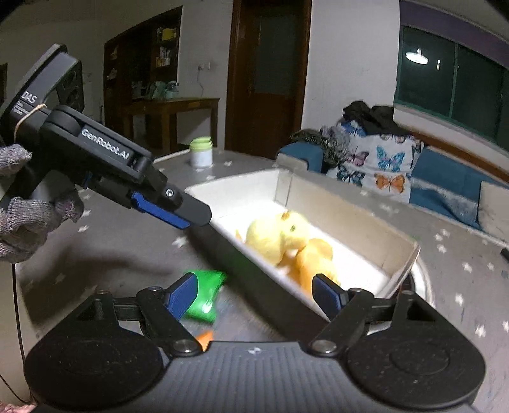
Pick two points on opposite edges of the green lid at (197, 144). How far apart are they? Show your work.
Real size: about 6.0 cm
Opposite edges: (189, 146), (211, 142)
Apparent size = sqrt((211 - 189)^2 + (146 - 142)^2) = 22 px
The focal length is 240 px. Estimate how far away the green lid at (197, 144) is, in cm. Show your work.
Distance from the camera = focal length * real size / apparent size = 240 * 6.0 / 22 = 65.5 cm
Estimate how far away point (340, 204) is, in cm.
33.7
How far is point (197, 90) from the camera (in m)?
2.447
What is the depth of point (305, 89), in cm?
186.0
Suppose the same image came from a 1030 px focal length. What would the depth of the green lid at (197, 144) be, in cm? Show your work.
Distance from the camera = focal length * real size / apparent size = 1030 * 6.0 / 22 = 280.9 cm
